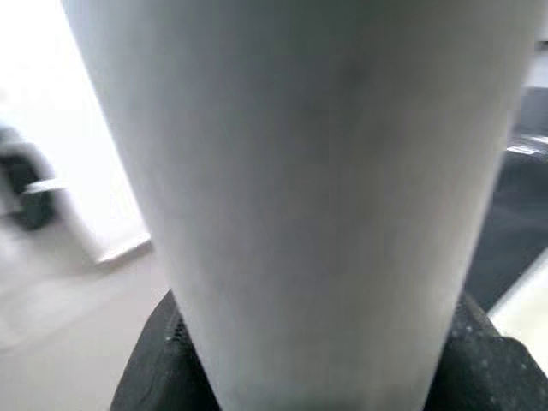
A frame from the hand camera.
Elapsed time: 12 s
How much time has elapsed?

12 s

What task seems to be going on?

Possibly gripping or moving a grey object

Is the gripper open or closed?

Open, with its fingers apart

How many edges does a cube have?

A cube has twelve edges.

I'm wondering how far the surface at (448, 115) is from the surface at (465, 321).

about 4.2 centimeters

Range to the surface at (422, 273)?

about 4.4 centimeters

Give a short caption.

Grey tapered object close to a gripper

